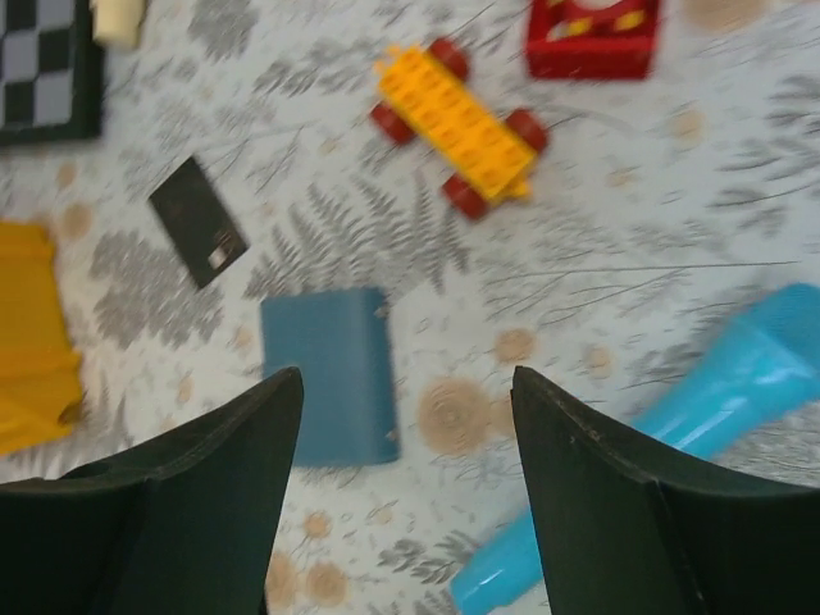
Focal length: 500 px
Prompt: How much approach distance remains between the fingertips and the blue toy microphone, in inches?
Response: about 1.4 inches

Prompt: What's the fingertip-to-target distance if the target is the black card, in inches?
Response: about 10.1 inches

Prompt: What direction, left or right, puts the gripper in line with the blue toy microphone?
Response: right

